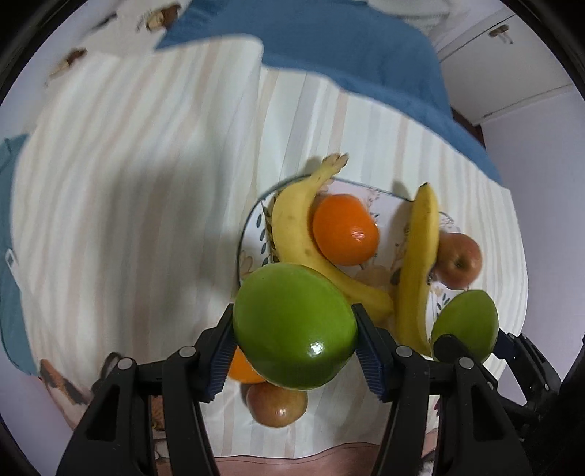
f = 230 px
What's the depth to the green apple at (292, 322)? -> Roughly 8.1cm.
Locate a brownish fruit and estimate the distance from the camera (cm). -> (276, 406), 17.8cm
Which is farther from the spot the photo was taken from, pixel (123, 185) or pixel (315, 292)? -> Pixel (123, 185).
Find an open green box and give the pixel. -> Not in the image.
